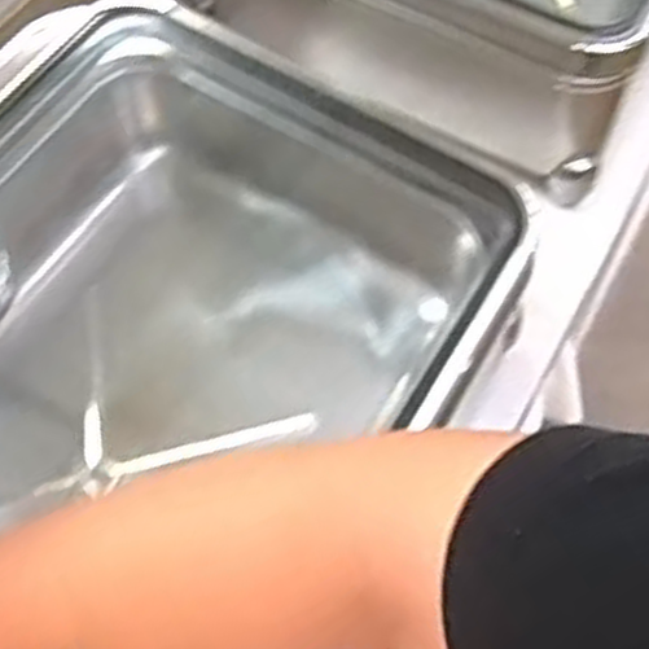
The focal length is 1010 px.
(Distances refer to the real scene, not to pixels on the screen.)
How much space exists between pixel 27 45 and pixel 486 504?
534mm

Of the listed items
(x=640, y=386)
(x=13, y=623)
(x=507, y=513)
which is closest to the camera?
(x=507, y=513)

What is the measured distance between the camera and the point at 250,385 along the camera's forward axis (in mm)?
725

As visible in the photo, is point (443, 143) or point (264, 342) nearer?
point (264, 342)

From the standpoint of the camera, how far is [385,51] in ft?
2.839

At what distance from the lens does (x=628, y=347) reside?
1791mm

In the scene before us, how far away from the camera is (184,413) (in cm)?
71.9

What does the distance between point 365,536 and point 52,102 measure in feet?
1.589

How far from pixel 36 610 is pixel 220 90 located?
44.1 cm

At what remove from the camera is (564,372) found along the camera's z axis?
4.350 feet

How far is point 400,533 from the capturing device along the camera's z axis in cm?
32.7

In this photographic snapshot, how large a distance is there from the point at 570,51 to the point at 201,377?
35.7 centimetres

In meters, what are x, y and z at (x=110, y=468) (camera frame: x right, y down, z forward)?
(-0.143, 0.094, 0.702)

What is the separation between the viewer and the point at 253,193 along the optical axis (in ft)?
2.593

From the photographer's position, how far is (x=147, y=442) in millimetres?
711

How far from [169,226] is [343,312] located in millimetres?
190

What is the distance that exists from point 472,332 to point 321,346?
151mm

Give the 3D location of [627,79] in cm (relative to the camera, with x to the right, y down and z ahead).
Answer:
(23.6, -19.0, 76.6)

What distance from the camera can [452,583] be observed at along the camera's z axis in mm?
321

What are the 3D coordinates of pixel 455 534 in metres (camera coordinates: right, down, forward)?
(0.040, 0.063, 0.320)

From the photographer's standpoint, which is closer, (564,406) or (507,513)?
(507,513)

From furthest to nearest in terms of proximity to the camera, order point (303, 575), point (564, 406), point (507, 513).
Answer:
point (564, 406) > point (303, 575) > point (507, 513)

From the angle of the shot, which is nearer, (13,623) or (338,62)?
(13,623)
